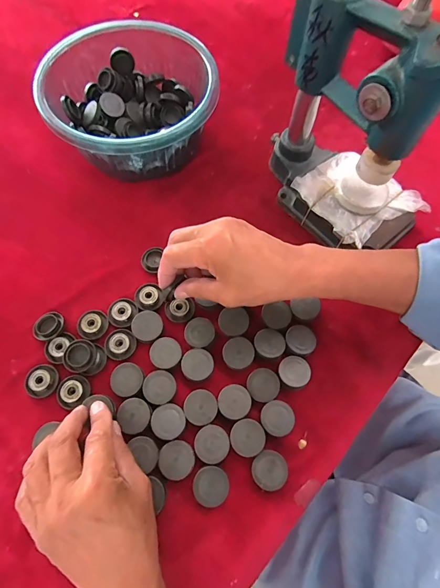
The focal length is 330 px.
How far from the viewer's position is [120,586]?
234 mm

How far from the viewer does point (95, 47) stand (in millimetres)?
444

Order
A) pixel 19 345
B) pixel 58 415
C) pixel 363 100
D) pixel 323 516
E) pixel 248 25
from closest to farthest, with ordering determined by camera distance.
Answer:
pixel 363 100 → pixel 58 415 → pixel 19 345 → pixel 323 516 → pixel 248 25

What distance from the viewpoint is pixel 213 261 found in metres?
0.277

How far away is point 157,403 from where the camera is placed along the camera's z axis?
1.074ft

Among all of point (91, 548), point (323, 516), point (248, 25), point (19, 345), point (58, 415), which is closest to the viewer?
point (91, 548)

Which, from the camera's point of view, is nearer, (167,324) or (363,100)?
(363,100)

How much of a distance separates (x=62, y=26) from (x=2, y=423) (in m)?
0.631

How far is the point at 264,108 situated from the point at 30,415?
50.3 cm

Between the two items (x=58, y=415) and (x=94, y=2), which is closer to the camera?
(x=58, y=415)

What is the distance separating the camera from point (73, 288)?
388 mm

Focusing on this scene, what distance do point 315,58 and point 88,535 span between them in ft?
1.425

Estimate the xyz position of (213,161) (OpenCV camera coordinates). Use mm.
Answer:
(-8, -184, 461)

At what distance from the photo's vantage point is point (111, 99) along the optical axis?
0.458 meters

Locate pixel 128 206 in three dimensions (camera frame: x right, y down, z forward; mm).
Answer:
(-117, -112, 426)

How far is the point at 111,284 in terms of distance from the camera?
39.0 centimetres

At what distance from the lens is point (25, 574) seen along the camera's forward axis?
281mm

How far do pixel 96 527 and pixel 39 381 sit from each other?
0.163m

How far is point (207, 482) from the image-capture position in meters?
0.301

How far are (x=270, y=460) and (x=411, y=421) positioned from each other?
28.6cm

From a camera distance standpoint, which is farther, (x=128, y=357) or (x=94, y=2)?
(x=94, y=2)

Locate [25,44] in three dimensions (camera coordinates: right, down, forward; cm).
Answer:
(-32.0, -40.9, 54.5)

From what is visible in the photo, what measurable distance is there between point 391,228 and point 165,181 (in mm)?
285
